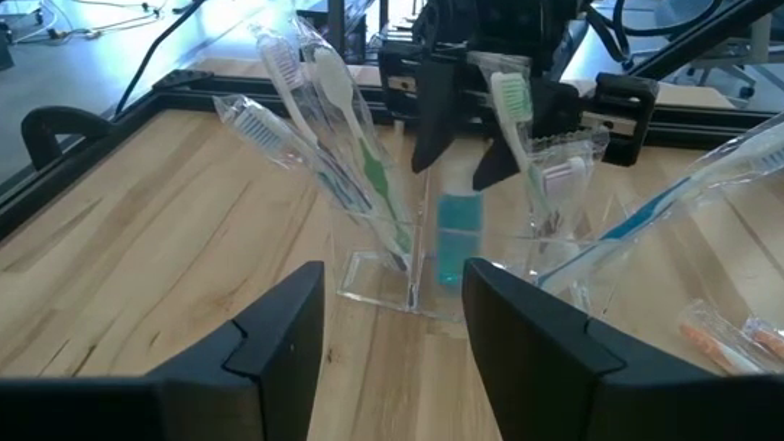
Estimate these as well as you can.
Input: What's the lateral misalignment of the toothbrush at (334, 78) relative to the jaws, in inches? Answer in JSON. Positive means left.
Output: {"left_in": 0.8}
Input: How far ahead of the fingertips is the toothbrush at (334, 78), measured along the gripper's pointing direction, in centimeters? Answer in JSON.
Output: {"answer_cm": 13.8}
